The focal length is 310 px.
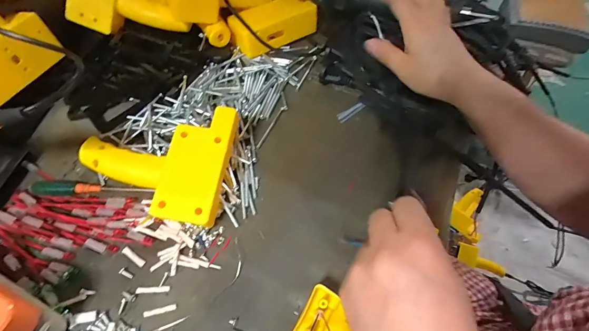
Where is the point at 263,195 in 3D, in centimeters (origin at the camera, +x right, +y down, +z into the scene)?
(-3.4, 3.4, 34.5)

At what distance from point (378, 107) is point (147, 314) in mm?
332

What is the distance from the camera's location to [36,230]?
31.2 centimetres

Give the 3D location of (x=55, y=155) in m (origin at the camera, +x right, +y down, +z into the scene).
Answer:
(-0.288, -0.012, 0.372)

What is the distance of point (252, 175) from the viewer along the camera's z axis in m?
0.354

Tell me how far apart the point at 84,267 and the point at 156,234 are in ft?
0.227

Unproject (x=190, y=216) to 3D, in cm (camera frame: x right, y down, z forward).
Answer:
(-10.0, 5.0, 29.9)

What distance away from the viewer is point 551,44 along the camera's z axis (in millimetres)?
901

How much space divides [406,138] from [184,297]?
0.297 m

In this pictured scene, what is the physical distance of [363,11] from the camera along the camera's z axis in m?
0.445

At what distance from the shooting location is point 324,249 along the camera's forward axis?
31.3 centimetres

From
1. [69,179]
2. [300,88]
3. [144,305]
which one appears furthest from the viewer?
[300,88]

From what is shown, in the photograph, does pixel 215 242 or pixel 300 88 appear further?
pixel 300 88

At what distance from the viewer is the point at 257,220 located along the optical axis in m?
0.327

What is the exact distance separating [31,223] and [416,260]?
1.195 feet

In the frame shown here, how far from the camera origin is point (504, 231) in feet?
3.651

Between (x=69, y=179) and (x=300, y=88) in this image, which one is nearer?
(x=69, y=179)

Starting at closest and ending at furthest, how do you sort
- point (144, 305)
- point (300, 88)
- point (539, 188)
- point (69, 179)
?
1. point (144, 305)
2. point (539, 188)
3. point (69, 179)
4. point (300, 88)

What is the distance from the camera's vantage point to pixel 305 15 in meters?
0.468

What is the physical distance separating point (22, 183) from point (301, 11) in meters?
0.421

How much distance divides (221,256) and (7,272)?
194mm

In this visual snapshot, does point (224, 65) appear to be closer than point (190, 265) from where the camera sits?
No

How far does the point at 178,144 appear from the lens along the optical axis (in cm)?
32.5
